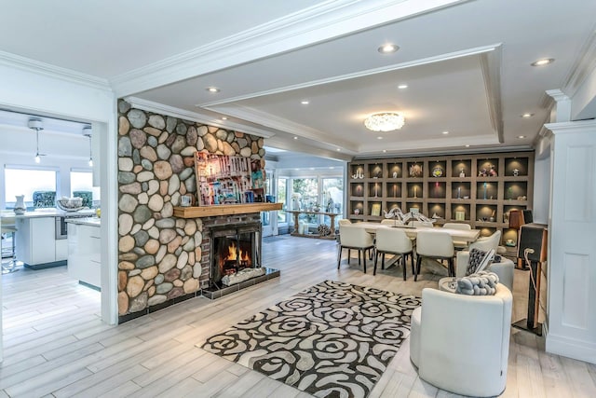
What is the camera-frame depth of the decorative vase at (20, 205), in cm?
584.0
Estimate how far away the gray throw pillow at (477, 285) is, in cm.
245.3
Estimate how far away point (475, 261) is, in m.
3.607
